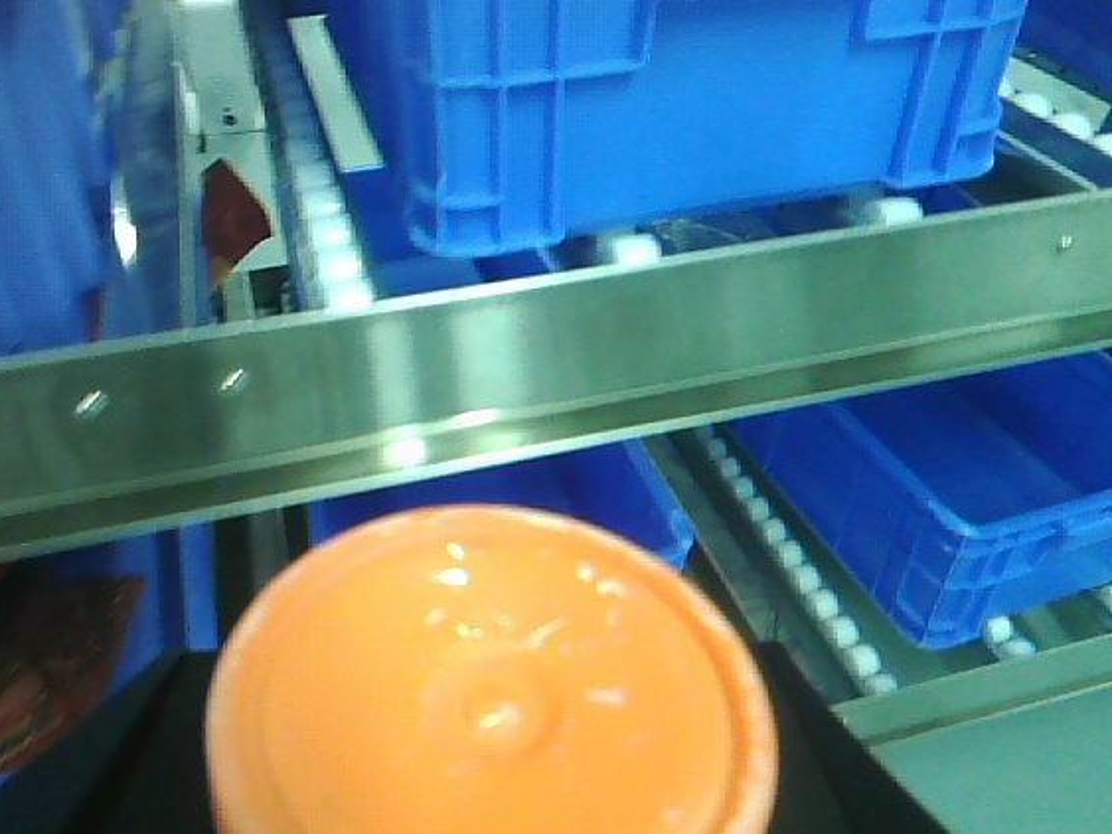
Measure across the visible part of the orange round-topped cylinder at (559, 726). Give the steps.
True span ~ 4.9 cm
Edges: (206, 726), (775, 726)
Apparent span = 775 - 206 = 569 px
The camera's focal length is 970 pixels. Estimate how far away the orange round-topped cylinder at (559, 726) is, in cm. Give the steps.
Depth = focal length * true span / apparent span = 970 * 4.9 / 569 = 8.4 cm
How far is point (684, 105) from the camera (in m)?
0.495
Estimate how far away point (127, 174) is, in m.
0.558
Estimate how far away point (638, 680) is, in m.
0.086
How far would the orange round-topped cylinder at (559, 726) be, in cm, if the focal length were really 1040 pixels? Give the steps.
Depth = focal length * true span / apparent span = 1040 * 4.9 / 569 = 9.0 cm
